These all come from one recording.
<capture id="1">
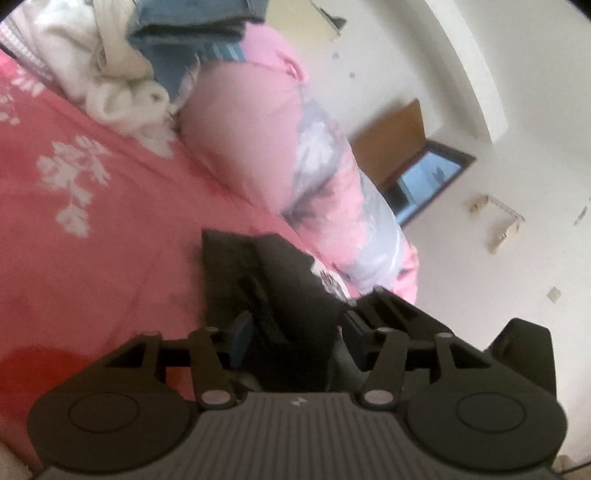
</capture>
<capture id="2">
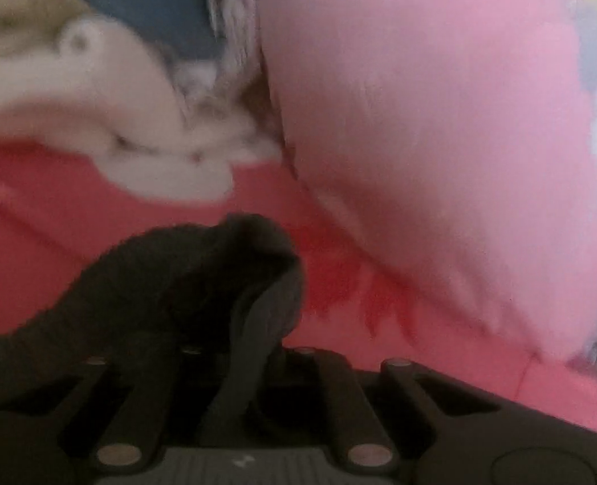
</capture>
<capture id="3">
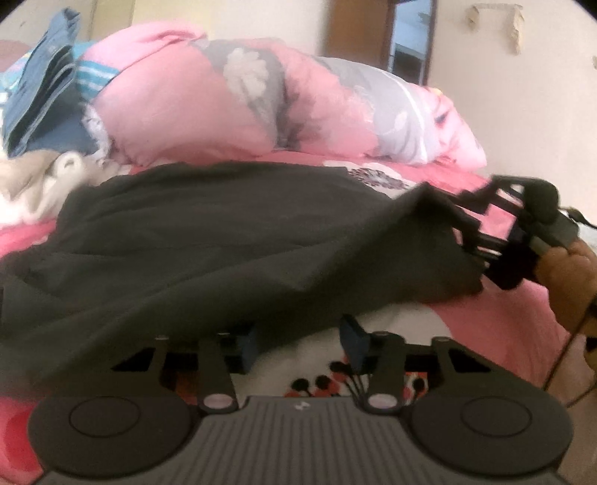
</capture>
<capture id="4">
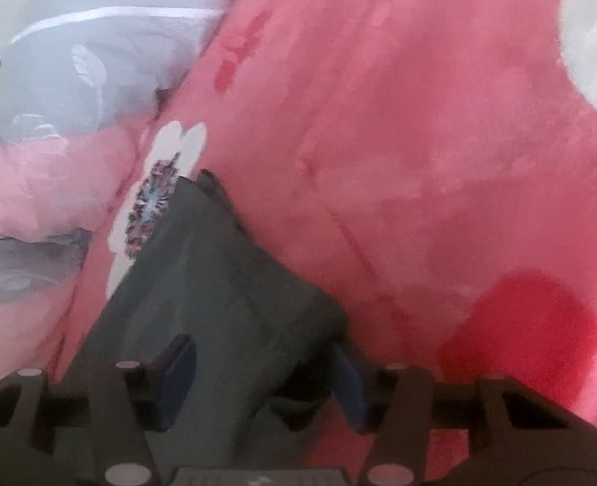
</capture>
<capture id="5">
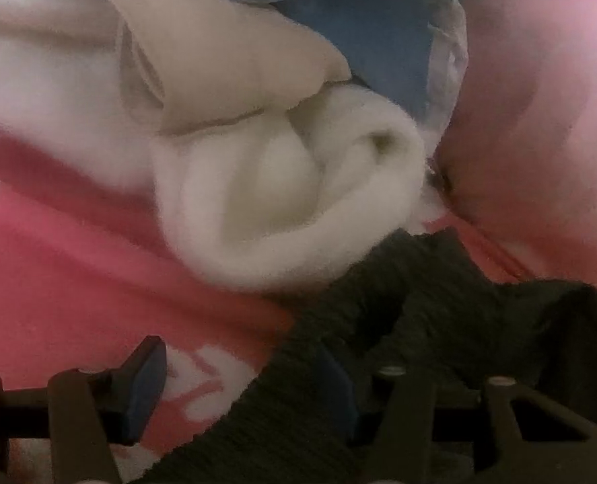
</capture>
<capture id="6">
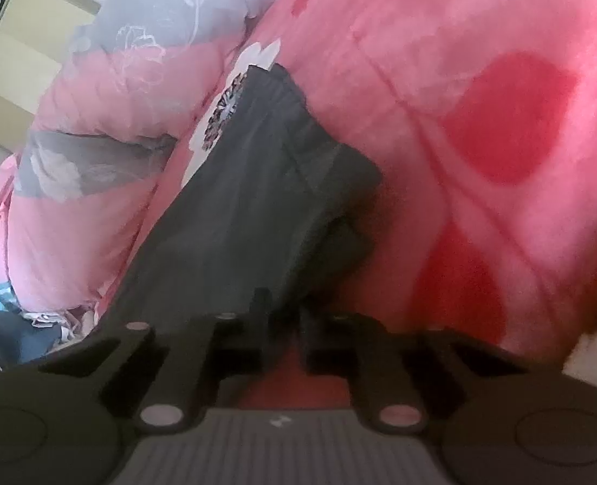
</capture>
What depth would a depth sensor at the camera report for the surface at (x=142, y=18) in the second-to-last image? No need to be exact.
148 mm
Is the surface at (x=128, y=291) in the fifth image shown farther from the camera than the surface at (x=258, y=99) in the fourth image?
No
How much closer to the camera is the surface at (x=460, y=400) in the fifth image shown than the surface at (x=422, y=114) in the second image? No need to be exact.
145 mm
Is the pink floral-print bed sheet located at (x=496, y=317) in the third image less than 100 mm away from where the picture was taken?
No
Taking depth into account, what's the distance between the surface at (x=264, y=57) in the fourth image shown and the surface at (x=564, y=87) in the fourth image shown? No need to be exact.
312 mm
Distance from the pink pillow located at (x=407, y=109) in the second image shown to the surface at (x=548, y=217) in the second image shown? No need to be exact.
109 mm
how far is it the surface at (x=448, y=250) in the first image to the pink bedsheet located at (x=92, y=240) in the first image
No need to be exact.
2387 mm
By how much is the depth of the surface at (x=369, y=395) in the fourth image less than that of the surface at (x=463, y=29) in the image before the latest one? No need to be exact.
211 mm
